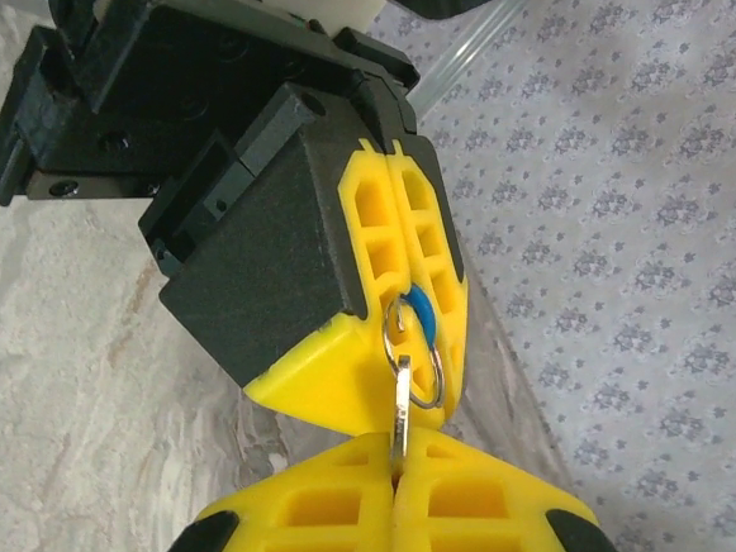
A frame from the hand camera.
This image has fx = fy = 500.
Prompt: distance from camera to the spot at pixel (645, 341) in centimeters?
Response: 63 cm.

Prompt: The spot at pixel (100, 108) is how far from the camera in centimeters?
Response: 9 cm.

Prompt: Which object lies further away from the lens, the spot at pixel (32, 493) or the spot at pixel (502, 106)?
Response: The spot at pixel (502, 106).

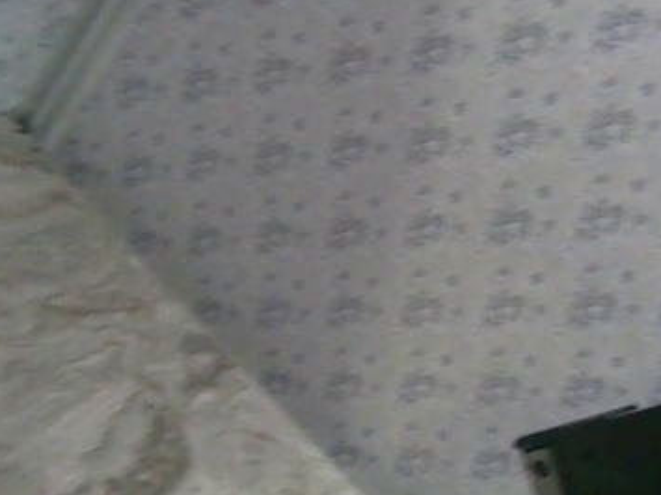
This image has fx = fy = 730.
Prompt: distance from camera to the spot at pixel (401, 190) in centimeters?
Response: 77 cm.

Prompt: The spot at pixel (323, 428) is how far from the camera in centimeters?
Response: 84 cm.

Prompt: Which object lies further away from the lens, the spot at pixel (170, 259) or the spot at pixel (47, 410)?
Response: The spot at pixel (170, 259).

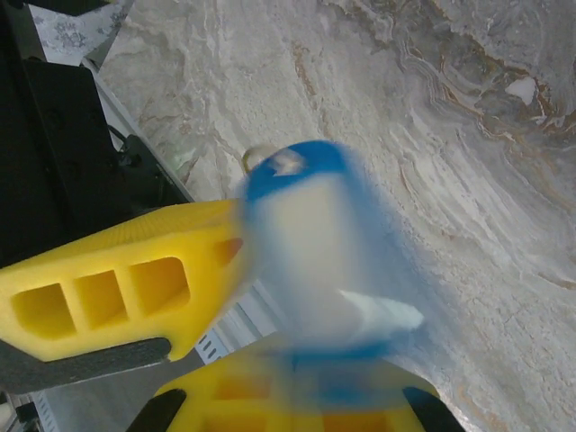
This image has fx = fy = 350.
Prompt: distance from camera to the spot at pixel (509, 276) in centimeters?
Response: 27 cm.

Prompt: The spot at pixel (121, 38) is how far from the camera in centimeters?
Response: 55 cm.

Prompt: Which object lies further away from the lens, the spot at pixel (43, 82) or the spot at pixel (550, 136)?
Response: The spot at pixel (550, 136).

